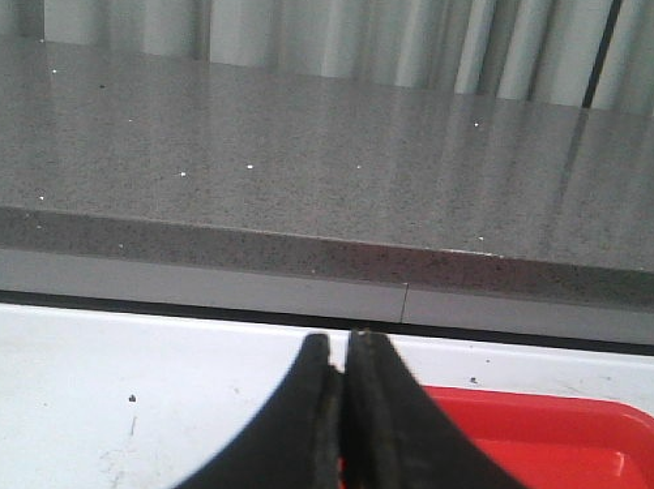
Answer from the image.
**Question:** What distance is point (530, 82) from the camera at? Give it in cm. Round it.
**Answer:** 118

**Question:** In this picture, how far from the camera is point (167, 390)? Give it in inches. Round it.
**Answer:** 20

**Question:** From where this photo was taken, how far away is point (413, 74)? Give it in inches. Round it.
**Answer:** 45

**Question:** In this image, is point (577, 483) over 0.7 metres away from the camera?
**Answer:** No.

